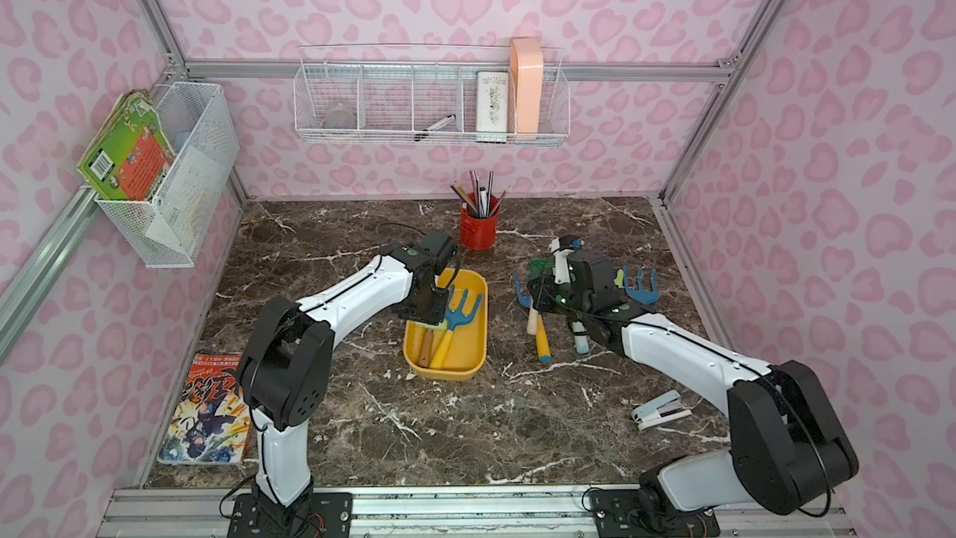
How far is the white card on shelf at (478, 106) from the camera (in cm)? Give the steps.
Opposite edges: (477, 140), (478, 72)
Physical size ≈ 14.4 cm
Apparent size = √((478 − 477)² + (140 − 72)²) = 68 px
Focal length ≈ 450 px
Depth = focal length × physical size / apparent size = 450 × 14.4 / 68 = 95.3 cm
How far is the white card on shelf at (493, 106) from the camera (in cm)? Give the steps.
Opposite edges: (493, 72), (493, 141)
Physical size ≈ 15.1 cm
Apparent size = 141 − 72 = 69 px
Depth = focal length × physical size / apparent size = 450 × 15.1 / 69 = 98.5 cm
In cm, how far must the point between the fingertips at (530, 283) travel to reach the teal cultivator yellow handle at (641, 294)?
31.4
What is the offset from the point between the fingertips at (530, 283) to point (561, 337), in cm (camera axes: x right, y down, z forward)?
7.7, 12.2, 4.8
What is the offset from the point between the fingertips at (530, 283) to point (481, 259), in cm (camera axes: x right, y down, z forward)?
-8.0, -3.9, 18.9
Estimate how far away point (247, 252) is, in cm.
112.6
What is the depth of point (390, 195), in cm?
126.2
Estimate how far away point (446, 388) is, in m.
0.894
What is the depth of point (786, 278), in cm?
88.4
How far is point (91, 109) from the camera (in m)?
0.737
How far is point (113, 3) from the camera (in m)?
0.789
